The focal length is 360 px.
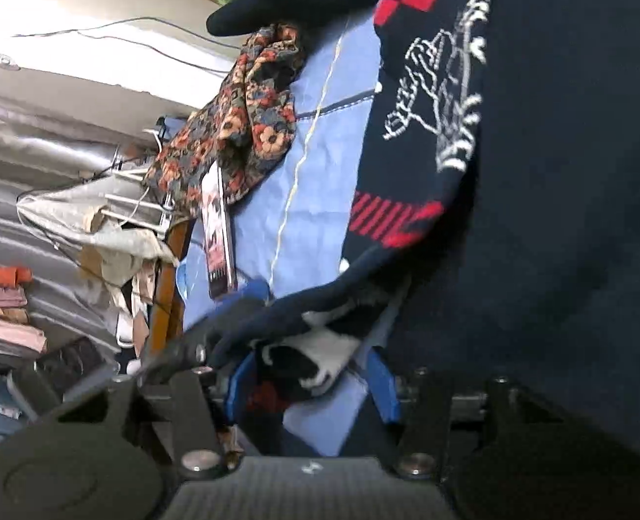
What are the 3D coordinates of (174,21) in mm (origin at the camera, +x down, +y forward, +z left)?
(-493, 599, 294)

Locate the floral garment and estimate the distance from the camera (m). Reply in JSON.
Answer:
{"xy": [244, 115], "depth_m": 0.389}

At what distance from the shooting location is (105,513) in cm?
3.7

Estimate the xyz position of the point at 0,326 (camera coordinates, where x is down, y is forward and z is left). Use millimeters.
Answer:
(340, 1389, 1699)

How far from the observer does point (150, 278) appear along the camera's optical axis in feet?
2.468

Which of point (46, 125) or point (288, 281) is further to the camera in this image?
point (46, 125)

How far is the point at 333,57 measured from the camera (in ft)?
1.080

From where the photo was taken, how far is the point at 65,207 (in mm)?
670

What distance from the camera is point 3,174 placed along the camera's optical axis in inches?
61.78

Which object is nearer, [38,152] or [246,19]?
[246,19]

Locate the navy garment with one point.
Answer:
(563,199)

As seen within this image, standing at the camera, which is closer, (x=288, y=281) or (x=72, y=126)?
(x=288, y=281)

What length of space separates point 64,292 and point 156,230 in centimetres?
174.3

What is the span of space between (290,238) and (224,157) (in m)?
0.149

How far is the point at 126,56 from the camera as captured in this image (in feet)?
2.132

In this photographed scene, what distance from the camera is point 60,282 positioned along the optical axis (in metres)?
1.885

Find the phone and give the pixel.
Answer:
(219, 238)

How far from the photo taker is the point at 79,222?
0.673 m

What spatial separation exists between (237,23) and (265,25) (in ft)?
0.118

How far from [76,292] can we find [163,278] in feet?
5.674
